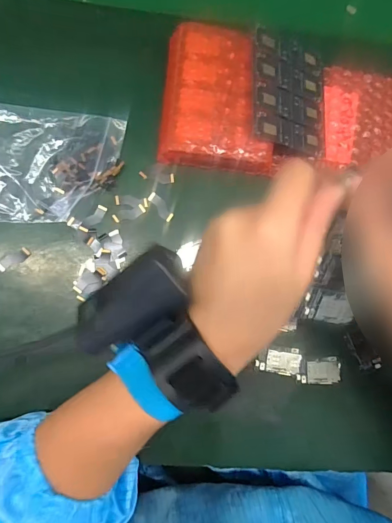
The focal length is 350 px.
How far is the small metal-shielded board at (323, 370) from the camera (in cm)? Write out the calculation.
Edges: (306, 371), (340, 371)
True size ≈ 3.0 cm
Size in the image = 340 - 306 = 34 px
Distance from the camera = focal length × true size / size in the image = 350 × 3.0 / 34 = 30.9 cm
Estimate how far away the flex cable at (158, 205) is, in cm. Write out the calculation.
Edges: (150, 193), (171, 220)
True size ≈ 2.9 cm
Size in the image = √((171 - 150)² + (220 - 193)²) = 34 px
Distance from the camera = focal length × true size / size in the image = 350 × 2.9 / 34 = 29.9 cm
